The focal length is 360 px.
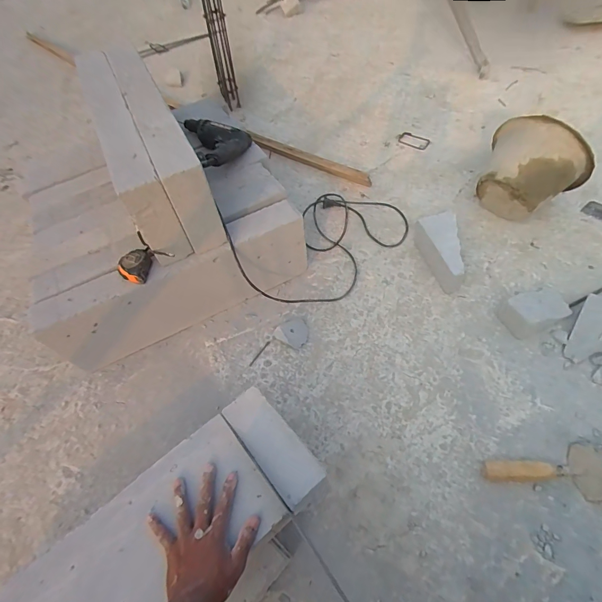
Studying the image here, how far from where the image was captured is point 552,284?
89.4 cm

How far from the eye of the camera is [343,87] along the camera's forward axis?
1509 mm

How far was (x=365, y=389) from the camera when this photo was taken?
0.78 m

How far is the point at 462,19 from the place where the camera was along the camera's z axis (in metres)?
1.37

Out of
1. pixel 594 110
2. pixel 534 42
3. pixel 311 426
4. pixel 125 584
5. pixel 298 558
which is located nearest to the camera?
pixel 125 584

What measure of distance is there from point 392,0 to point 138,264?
6.812ft

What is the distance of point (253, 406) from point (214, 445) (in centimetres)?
8.8

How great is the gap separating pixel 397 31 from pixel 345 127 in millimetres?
791

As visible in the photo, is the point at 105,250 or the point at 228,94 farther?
the point at 228,94

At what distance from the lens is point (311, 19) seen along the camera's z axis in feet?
6.15

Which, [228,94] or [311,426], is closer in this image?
[311,426]

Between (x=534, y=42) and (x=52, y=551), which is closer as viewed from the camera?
(x=52, y=551)

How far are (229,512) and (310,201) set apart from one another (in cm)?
88.9

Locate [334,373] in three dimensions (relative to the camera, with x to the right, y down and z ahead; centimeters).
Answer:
(7.6, 16.2, 81.3)

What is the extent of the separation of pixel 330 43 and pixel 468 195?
1.15 m

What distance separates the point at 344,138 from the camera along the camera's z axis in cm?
131.0

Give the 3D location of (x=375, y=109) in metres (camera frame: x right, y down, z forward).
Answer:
(0.290, -0.740, 1.403)

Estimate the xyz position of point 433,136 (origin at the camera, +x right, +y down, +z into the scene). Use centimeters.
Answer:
(47.2, -58.4, 128.7)

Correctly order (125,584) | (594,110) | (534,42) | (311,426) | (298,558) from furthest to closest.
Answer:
(534,42) → (594,110) → (311,426) → (298,558) → (125,584)

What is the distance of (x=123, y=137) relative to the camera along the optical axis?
0.66 m

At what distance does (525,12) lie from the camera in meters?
1.69

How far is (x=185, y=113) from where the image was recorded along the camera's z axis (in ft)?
3.35

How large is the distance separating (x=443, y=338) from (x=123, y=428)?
742 millimetres
